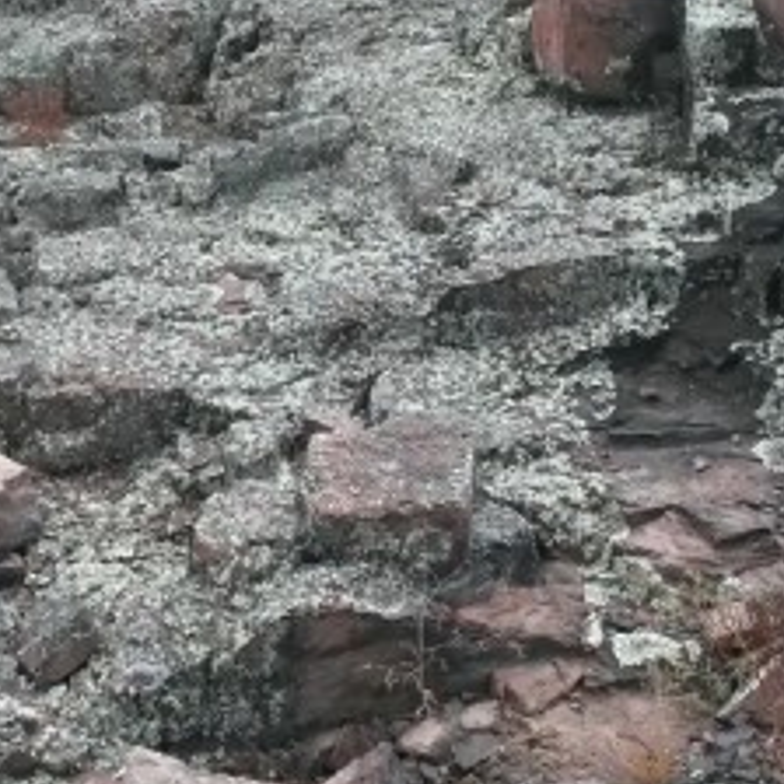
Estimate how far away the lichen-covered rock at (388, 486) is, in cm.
268.2
